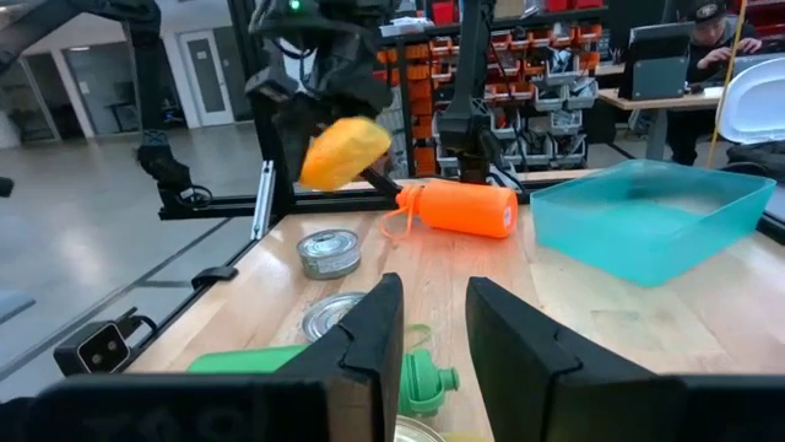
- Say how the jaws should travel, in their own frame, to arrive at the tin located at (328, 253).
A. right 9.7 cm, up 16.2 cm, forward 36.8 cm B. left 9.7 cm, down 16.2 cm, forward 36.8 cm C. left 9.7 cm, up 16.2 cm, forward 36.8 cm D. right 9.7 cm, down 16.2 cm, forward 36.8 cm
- B.
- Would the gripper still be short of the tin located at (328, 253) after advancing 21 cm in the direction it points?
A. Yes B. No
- A.
